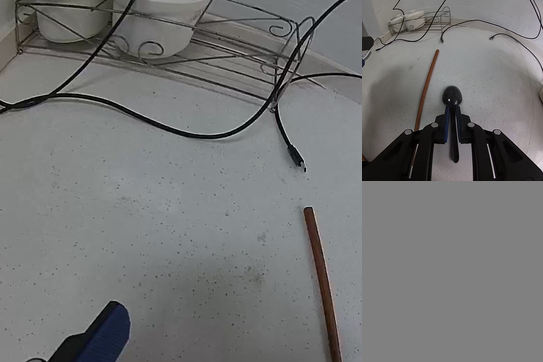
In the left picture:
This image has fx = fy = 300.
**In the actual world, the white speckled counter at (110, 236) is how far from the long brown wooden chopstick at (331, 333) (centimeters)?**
The distance is about 17.3 centimeters.

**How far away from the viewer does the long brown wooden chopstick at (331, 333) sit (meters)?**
Somewhere near 0.175 meters.

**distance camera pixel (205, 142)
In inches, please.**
10.2 inches.

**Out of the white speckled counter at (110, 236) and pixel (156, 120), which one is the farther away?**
Looks like pixel (156, 120).

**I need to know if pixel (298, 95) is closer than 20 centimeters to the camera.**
no

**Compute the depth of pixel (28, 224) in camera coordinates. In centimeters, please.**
Somewhere near 19.6 centimeters.

